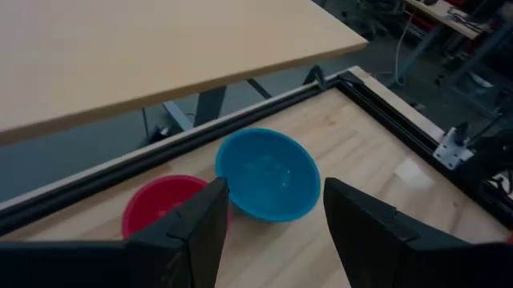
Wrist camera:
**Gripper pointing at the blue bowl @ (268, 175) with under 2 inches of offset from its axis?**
No

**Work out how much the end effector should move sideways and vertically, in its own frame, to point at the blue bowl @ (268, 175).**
Right by 0.2 inches, down by 5.3 inches

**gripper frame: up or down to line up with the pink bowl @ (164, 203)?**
Down

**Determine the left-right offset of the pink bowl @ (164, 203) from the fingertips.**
Left by 5.2 inches

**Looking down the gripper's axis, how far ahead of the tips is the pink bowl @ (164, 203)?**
About 7.6 inches

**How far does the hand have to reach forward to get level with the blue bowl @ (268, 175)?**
About 11.4 inches

